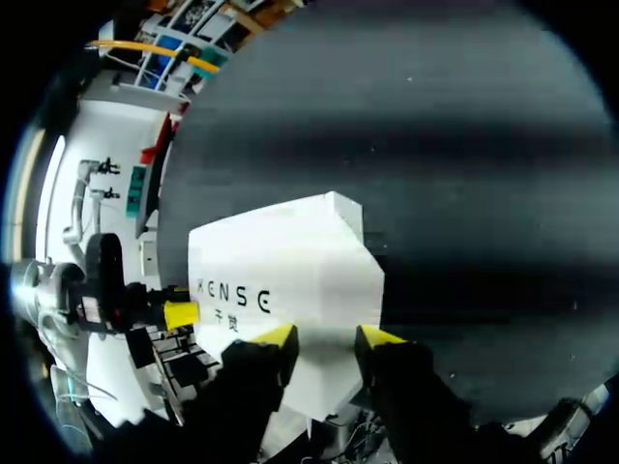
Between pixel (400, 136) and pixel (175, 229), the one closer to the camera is pixel (400, 136).
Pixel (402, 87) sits 11.5 centimetres from the camera.
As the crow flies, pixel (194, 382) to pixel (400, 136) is 314.9 centimetres.
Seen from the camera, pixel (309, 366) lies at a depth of 10.7 centimetres.
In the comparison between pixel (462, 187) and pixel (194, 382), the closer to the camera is pixel (462, 187).
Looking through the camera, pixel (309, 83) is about 16.7 centimetres away.
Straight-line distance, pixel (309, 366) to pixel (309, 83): 25.8 centimetres.
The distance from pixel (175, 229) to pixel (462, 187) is 51.3 centimetres.
